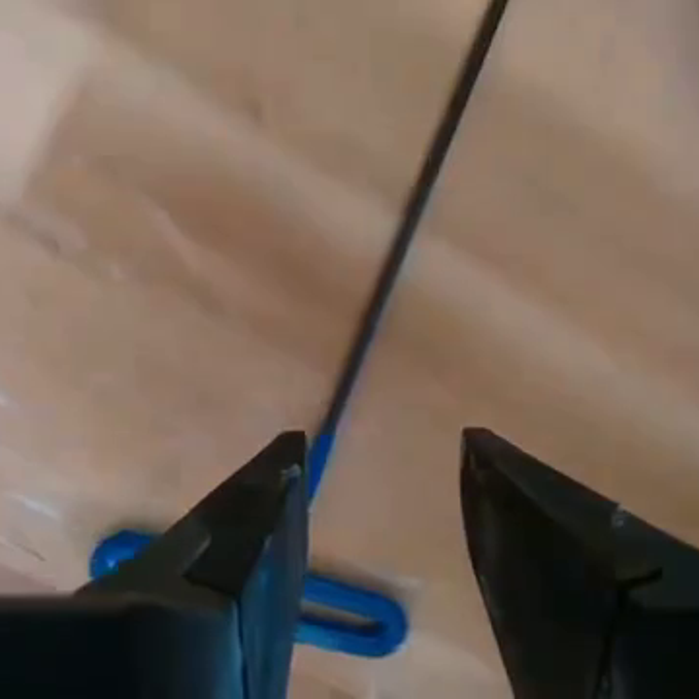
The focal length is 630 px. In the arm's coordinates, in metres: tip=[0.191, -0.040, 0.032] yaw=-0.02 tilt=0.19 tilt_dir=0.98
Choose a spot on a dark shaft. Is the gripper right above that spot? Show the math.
Dark shaft: at (393, 272)
Going straight down, the gripper lands at: (356, 384)
Offset right in the image ≈ 0.008 m
Offset up in the image ≈ 0.027 m
Image right, in the arm's axes = (cos(yaw), sin(yaw)) = (cos(-0.02), sin(-0.02)) = (1.000, -0.020)
Image up, in the arm's axes = (-sin(yaw), cos(yaw)) = (0.020, 1.000)
Move = offset right * image right + offset up * image up = 0.008 * (1.000, -0.020) + 0.027 * (0.020, 1.000) = (0.009, 0.027) m
Target = tip + move = (0.191, -0.040) + (0.009, 0.027) = (0.200, -0.013) m
Distance to move = sqrt(0.009^2 + 0.027^2) = 0.028 m
Lined up (within 0.02 m)? 0.028 >= 0.02, so no
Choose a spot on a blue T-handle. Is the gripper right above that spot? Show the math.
Blue T-handle: at (352, 635)
Going straight down, the gripper lands at: (356, 384)
Offset right in the image ≈ -0.001 m
Offset up in the image ≈ -0.065 m
Image right, in the arm's axes = (cos(yaw), sin(yaw)) = (cos(-0.02), sin(-0.02)) = (1.000, -0.020)
Image up, in the arm's axes = (-sin(yaw), cos(yaw)) = (0.020, 1.000)
Move = offset right * image right + offset up * image up = -0.001 * (1.000, -0.020) + (-0.065) * (0.020, 1.000) = (-0.002, -0.065) m
Target = tip + move = (0.191, -0.040) + (-0.002, -0.065) = (0.189, -0.105) m
Distance to move = sqrt((-0.002)^2 + (-0.065)^2) = 0.065 m
Lined up (within 0.02 m)? 0.065 >= 0.02, so no
